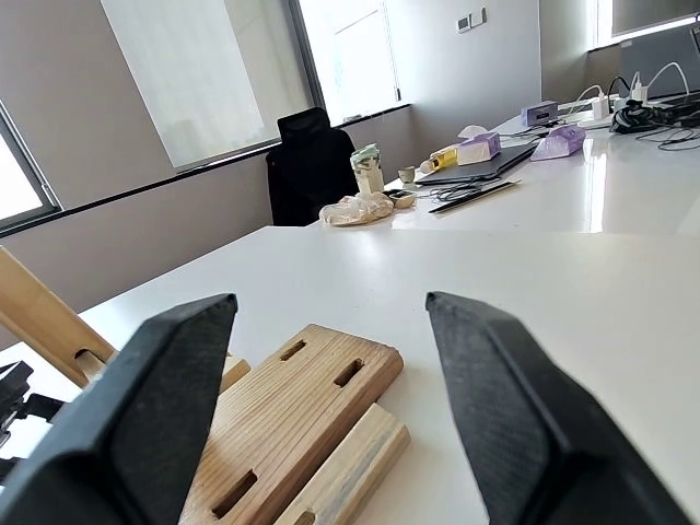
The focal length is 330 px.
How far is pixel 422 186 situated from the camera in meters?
0.962

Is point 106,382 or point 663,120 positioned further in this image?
point 663,120

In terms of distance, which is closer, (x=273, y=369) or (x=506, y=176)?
(x=273, y=369)

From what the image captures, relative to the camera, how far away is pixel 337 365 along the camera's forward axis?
11.72 inches

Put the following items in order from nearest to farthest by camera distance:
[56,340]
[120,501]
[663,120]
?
[120,501] → [56,340] → [663,120]

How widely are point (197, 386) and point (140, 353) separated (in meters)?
0.016

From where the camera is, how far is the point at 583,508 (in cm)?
5.0

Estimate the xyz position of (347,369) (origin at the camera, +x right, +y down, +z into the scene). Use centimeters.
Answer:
(0.3, 7.7, 29.3)

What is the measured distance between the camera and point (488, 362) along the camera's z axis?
2.65 inches

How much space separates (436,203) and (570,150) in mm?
370

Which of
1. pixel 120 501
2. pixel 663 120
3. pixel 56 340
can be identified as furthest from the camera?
pixel 663 120

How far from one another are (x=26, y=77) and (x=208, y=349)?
149.1 centimetres

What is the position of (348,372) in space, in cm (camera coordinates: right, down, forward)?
(0.4, 8.0, 29.3)

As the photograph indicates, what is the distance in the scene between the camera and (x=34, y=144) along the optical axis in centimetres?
105.9

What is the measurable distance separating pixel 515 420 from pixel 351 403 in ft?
0.672

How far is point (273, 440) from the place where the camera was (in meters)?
0.241

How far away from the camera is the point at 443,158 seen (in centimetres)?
104.3

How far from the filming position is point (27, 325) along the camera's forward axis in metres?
0.230

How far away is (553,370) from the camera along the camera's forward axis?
0.060 metres

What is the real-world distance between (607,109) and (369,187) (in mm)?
796

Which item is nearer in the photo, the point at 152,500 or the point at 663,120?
the point at 152,500

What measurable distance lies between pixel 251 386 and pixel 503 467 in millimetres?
280

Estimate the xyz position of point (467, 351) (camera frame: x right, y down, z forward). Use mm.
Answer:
(28, 16, 76)
